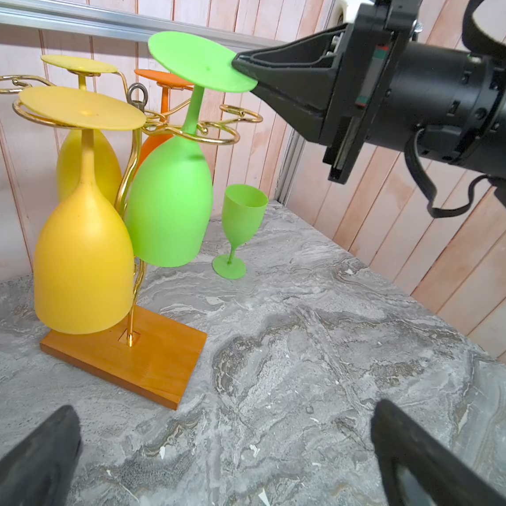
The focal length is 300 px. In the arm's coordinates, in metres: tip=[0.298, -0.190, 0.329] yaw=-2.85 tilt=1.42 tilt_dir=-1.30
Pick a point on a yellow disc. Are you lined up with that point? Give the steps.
Yellow disc: at (81, 109)
Going straight down, the gripper lands: below the picture
Offset right in the picture ≈ -0.103 m
Offset up in the picture ≈ 0.161 m
Picture right, in the arm's axes = (cos(yaw), sin(yaw)) = (cos(-2.85), sin(-2.85)) = (-0.958, -0.287)
Picture up, in the arm's axes = (-sin(yaw), cos(yaw)) = (0.287, -0.958)
Move = offset right × picture right + offset up × picture up = -0.103 × (-0.958, -0.287) + 0.161 × (0.287, -0.958) = (0.145, -0.125) m
Target = tip + move = (0.298, -0.190) + (0.145, -0.125) = (0.443, -0.315) m
Length of the move = √(0.145² + (-0.125)²) = 0.191 m
Lined up (within 0.02 m)? 0.191 ≥ 0.02, so no
